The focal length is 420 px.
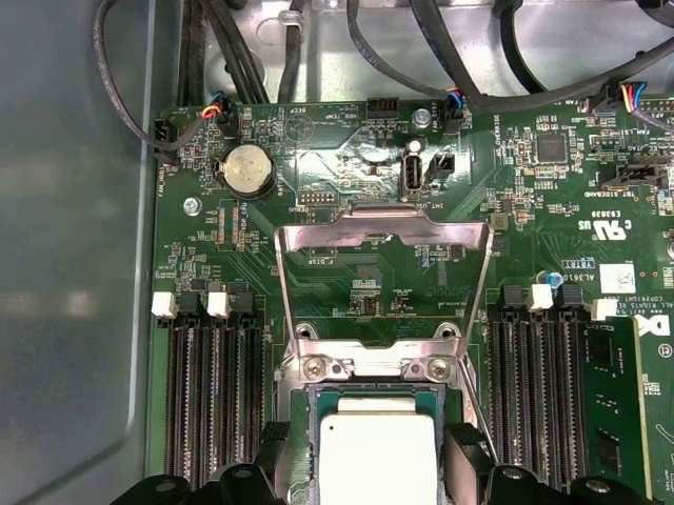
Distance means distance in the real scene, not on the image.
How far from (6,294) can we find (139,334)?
0.208 ft

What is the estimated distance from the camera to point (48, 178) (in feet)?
0.381

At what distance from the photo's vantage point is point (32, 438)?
11.0 centimetres

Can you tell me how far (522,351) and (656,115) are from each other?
111 millimetres

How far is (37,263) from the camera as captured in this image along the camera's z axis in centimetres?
11.2

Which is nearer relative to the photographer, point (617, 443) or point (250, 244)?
point (617, 443)

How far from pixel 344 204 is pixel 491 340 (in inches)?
3.06

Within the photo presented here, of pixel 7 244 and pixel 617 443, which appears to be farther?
pixel 617 443

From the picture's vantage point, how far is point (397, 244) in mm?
166

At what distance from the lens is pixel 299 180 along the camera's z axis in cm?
17.1

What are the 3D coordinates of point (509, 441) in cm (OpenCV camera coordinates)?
(6.4, 6.8, 15.4)

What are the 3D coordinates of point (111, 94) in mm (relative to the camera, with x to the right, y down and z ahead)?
(-76, -55, 139)

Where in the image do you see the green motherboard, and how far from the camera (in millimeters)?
(201,242), 170 millimeters

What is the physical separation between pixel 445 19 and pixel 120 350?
0.198 m

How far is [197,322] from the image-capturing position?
0.510ft

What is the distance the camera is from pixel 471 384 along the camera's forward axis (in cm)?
15.6

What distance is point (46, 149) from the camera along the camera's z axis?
0.115m

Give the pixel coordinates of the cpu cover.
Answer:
(384, 216)

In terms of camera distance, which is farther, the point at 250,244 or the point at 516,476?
the point at 250,244
